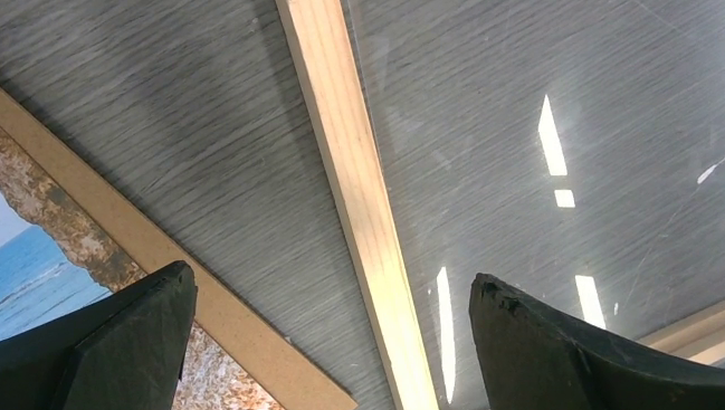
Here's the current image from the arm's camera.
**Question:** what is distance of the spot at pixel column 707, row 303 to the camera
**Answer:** 29.8 cm

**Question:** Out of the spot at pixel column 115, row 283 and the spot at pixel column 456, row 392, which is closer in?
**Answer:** the spot at pixel column 115, row 283

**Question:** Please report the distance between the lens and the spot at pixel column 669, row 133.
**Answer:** 24.0 cm

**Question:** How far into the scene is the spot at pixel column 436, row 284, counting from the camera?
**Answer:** 22.9 cm

